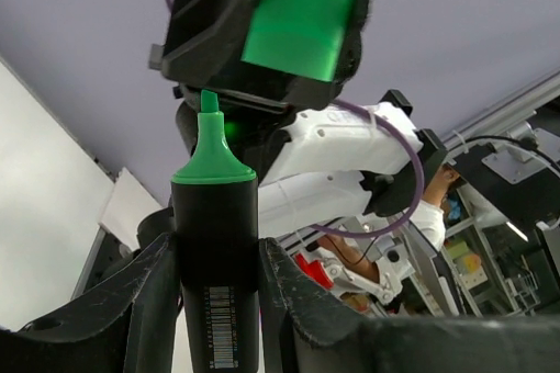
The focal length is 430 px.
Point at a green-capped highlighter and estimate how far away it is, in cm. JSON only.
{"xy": [214, 189], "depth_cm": 13.1}
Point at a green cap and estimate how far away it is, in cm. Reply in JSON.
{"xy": [302, 13], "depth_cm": 11.5}
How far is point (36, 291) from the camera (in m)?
0.42
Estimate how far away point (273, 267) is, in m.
0.11
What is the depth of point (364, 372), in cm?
3.3
